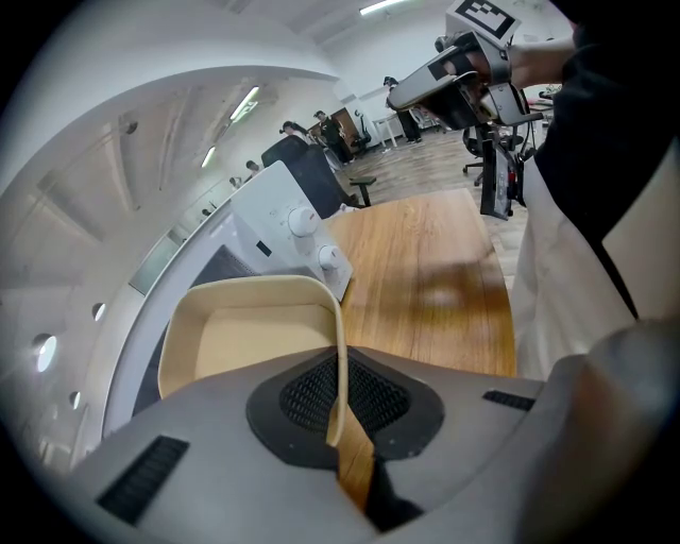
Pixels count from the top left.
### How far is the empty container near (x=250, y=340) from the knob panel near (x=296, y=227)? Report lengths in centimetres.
14.2

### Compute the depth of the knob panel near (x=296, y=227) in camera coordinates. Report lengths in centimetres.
20.1

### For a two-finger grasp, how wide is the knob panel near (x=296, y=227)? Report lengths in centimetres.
4.1

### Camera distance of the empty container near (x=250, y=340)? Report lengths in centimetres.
12.8

